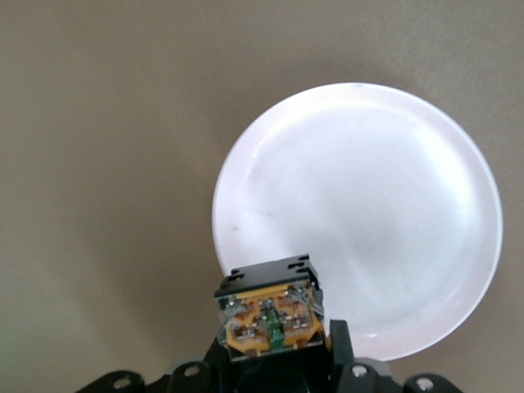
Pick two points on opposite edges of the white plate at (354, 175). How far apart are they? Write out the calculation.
Physical span: about 18.1 cm
Edge pixels: (242, 135), (486, 287)
Span in pixels = sqrt((486 - 242)^2 + (287 - 135)^2) = 287 px
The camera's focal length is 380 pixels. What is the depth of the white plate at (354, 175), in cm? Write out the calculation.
Distance from the camera = focal length * physical span / span in pixels = 380 * 18.1 / 287 = 24.0 cm
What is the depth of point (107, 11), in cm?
26.5
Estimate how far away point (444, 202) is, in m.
0.23
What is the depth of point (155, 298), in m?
0.31
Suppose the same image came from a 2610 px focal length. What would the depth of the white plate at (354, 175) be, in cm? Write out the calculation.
Distance from the camera = focal length * physical span / span in pixels = 2610 * 18.1 / 287 = 164.6 cm
